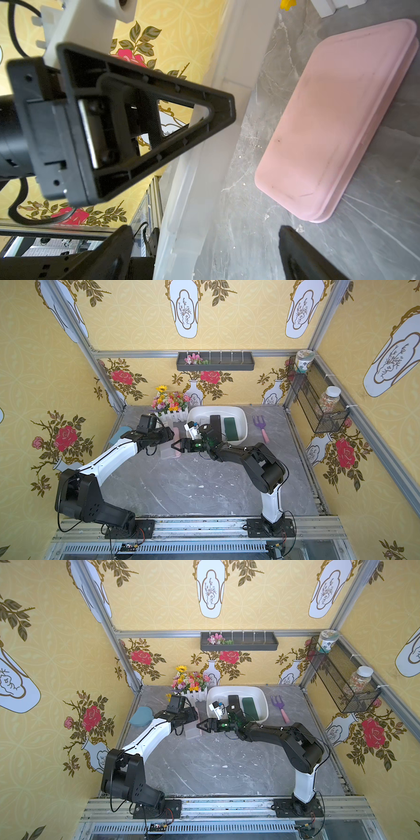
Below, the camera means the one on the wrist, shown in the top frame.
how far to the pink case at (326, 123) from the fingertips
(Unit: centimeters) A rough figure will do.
17cm

